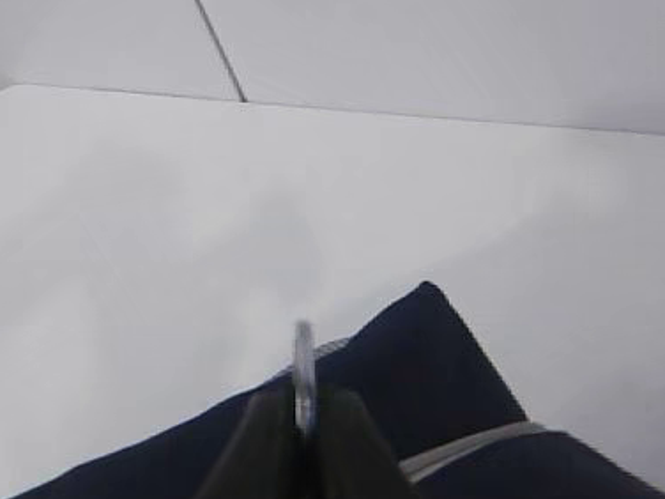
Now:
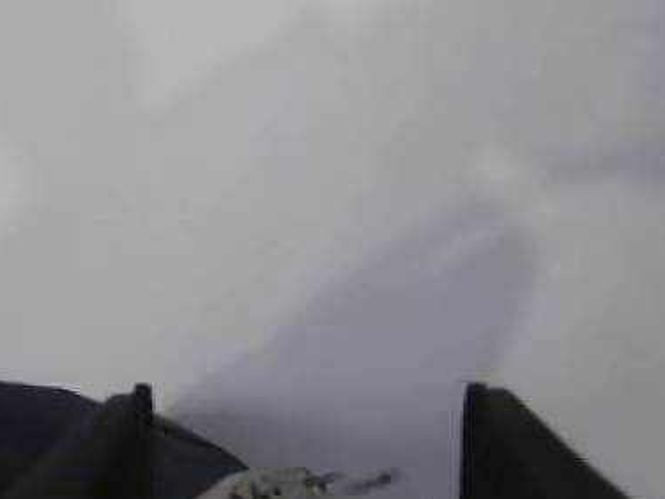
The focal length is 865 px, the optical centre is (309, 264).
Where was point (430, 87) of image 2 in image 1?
[600, 328]
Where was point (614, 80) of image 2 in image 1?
out of view
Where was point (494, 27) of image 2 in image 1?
[648, 294]
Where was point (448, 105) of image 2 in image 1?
[613, 342]
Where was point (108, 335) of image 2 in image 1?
hidden
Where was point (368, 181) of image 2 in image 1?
[551, 387]
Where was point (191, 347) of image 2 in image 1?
hidden
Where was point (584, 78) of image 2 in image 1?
out of view
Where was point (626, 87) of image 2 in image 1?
out of view
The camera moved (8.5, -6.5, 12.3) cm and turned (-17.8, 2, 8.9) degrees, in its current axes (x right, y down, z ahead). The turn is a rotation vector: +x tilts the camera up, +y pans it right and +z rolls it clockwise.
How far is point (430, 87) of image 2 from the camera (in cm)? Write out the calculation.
In image 1: (600, 328)
Lens distortion: small
Corrected for the turn = (600, 328) rotated by (17.8, -2, -8.9) degrees = (561, 12)
Parallax in x = 561 − 430 = 131 px
Pixels from centre = 561 − 309 = 252 px
Depth = (focal length × move right − pixels from centre × move ahead) / parallax = (865 × 8.5 − 252 × 12.3) / 131 = (7352.5 − 3099.6) / 131 = 4252.9 / 131 = 32.5 cm
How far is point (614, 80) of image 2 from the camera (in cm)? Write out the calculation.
In image 1: out of view, so can't triangulate
Estimated depth ≈ 30.7 cm
